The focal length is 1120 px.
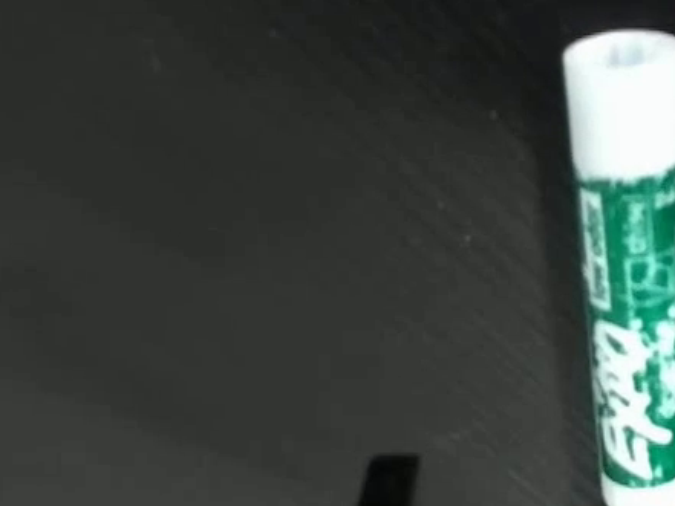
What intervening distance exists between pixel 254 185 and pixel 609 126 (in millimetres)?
66

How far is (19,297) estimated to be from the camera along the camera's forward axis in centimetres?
21.8

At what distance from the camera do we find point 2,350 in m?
0.225

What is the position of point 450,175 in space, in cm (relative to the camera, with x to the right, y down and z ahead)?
(2.0, -1.4, 19.7)

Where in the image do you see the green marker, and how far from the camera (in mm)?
(635,323), 182 mm

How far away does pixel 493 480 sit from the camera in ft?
0.754

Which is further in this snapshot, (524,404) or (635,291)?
(524,404)

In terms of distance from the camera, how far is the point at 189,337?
0.719 feet

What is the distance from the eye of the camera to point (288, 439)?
0.229m

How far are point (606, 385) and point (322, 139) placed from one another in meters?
0.065

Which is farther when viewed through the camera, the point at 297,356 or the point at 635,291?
the point at 297,356

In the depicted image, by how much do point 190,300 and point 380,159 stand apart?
4.6cm

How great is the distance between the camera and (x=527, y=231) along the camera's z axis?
0.658ft

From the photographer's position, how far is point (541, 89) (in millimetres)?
187

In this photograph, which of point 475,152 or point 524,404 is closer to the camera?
point 475,152

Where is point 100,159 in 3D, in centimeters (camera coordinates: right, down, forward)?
(-4.0, -1.5, 20.3)

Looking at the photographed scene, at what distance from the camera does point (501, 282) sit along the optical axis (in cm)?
20.7
